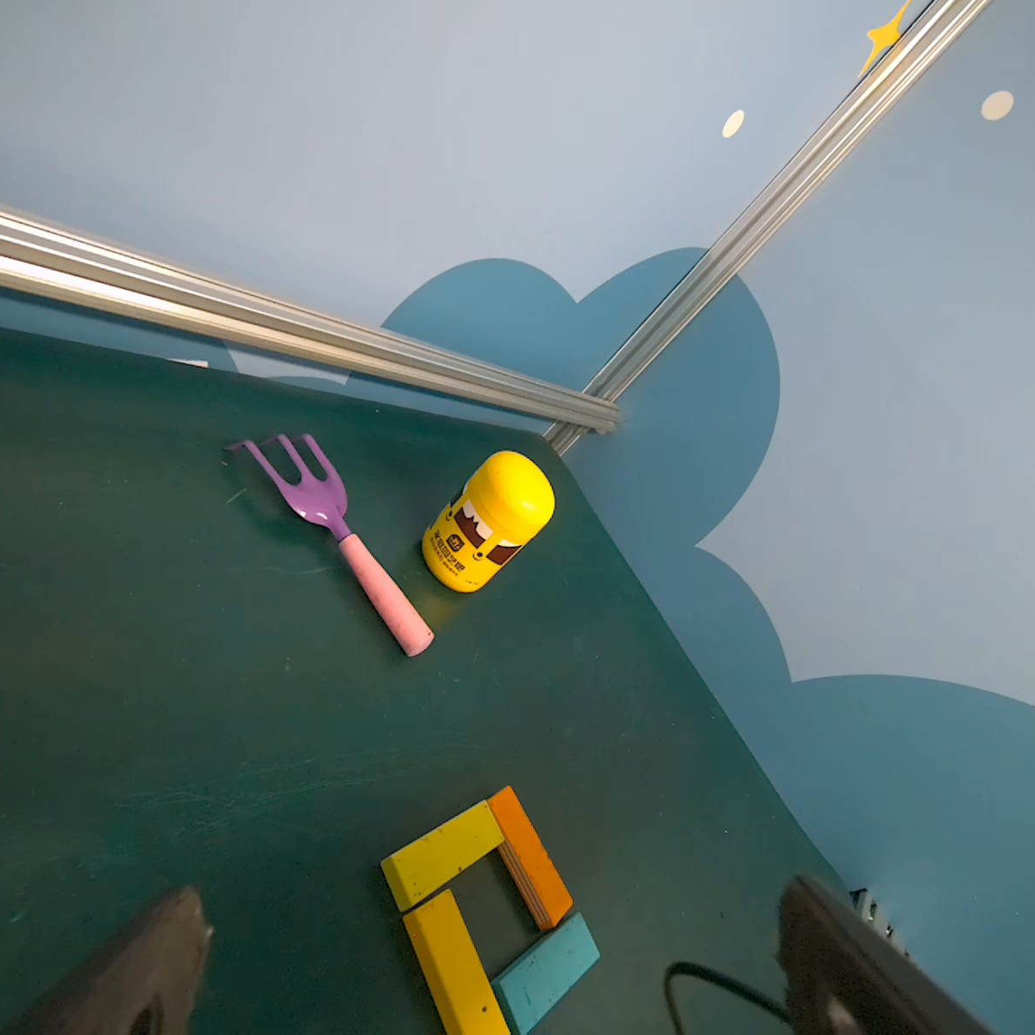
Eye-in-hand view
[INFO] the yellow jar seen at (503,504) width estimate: 2.5 inches.
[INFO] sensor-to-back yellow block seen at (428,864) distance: 13.5 inches.
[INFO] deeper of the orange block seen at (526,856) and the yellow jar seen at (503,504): The yellow jar.
